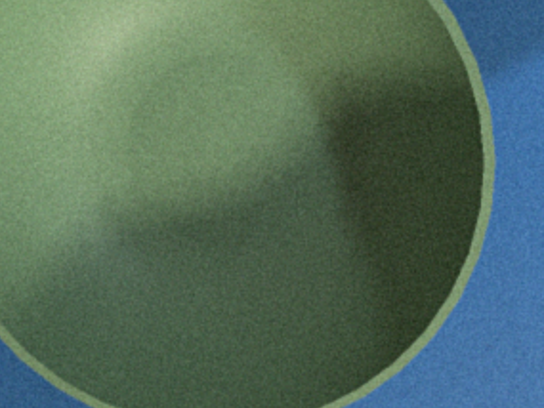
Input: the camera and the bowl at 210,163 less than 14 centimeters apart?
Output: no
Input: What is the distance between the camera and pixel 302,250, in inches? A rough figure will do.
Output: approx. 12 inches
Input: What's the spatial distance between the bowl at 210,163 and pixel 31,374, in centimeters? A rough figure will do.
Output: approx. 10 centimeters
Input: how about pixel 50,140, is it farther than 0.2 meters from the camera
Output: yes
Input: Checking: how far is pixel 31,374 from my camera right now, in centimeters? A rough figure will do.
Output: approx. 32 centimeters
